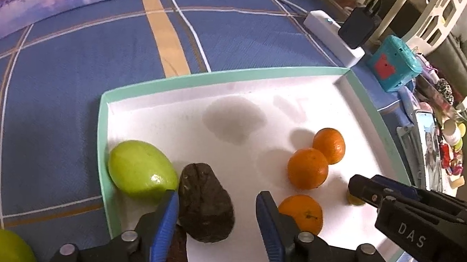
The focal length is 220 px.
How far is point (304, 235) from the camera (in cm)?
7.5
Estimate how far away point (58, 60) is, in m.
0.186
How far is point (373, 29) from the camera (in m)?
0.226
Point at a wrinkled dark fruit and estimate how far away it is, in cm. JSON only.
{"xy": [206, 215], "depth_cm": 12.3}
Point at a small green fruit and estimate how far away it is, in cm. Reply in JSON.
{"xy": [142, 172], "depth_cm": 12.4}
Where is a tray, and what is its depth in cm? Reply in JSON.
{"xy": [239, 121], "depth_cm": 19.4}
